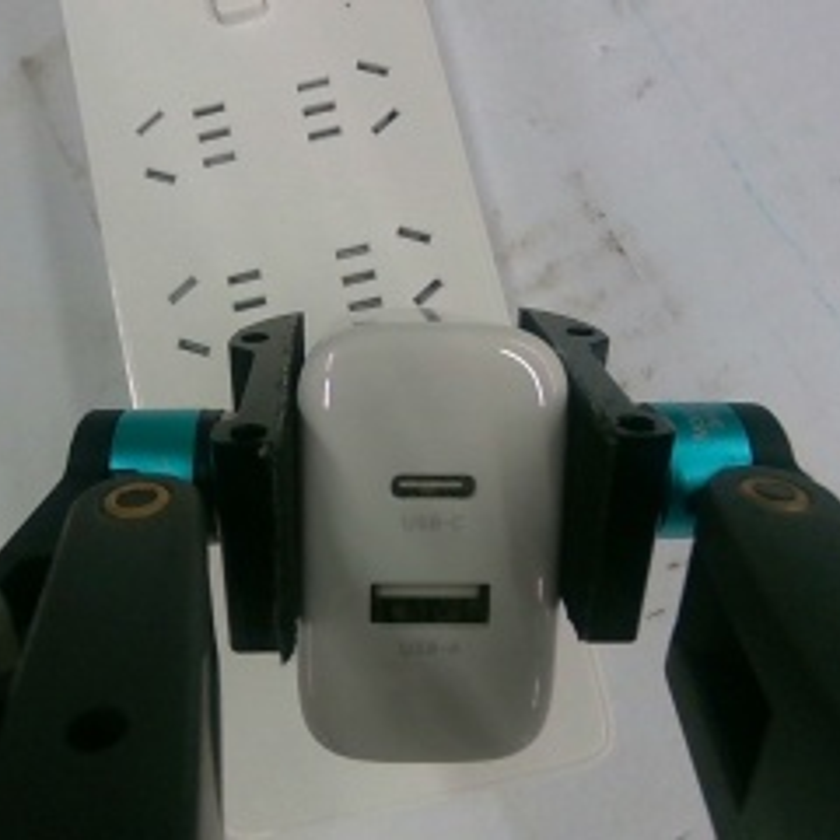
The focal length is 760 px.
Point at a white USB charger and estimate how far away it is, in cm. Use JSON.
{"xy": [432, 544], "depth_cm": 9.8}
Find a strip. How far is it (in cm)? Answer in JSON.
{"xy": [281, 176], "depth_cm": 17.4}
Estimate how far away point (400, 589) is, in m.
0.098
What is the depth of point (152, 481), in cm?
8.0
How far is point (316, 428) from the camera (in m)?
0.097
